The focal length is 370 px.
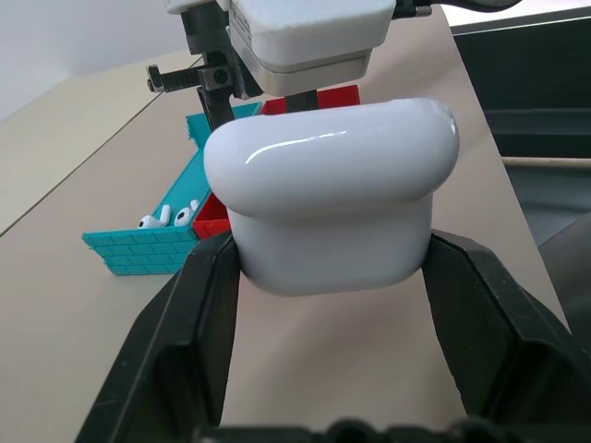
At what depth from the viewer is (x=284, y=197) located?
2.79 inches

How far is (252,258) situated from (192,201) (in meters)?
0.16

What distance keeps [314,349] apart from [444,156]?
9.3cm

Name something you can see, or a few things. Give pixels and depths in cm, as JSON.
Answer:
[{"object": "small glossy white rounded case", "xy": [331, 192], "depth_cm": 7.1}]

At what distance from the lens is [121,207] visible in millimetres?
273

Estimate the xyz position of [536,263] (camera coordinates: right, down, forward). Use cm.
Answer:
(9.6, 1.6, 14.3)

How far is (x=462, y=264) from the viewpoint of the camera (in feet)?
0.25

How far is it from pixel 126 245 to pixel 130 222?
6.1 centimetres

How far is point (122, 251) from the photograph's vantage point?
0.20 metres

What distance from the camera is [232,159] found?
6.9 cm

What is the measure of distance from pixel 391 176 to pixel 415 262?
29 millimetres

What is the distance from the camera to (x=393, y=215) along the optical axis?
8.2cm

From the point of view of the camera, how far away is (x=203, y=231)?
179 mm

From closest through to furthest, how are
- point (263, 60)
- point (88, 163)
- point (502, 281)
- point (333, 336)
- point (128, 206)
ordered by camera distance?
point (502, 281)
point (263, 60)
point (333, 336)
point (128, 206)
point (88, 163)

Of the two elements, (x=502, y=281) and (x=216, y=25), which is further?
(x=216, y=25)

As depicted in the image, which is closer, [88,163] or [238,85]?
[238,85]

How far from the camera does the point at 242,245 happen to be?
0.287ft

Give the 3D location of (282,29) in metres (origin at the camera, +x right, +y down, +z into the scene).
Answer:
(-0.004, -0.051, 0.095)
